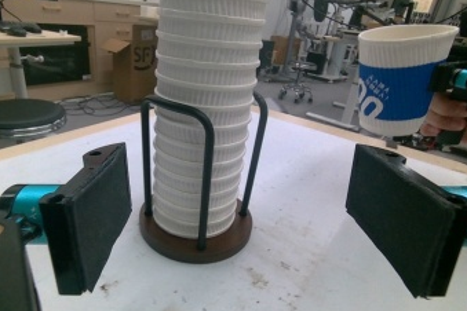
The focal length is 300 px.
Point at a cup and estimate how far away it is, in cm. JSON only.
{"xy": [404, 50], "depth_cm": 24.9}
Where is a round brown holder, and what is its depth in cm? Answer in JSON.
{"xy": [178, 248], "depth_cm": 24.6}
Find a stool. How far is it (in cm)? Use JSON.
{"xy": [18, 119], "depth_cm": 102.3}
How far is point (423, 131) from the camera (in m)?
0.360
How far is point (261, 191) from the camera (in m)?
0.358
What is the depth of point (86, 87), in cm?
268.9
